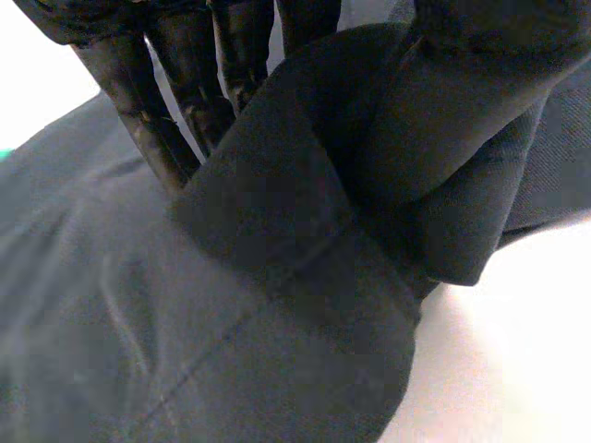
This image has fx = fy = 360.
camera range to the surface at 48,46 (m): 0.57
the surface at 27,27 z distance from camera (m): 0.56
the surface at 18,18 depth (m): 0.55
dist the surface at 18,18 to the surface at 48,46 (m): 0.05
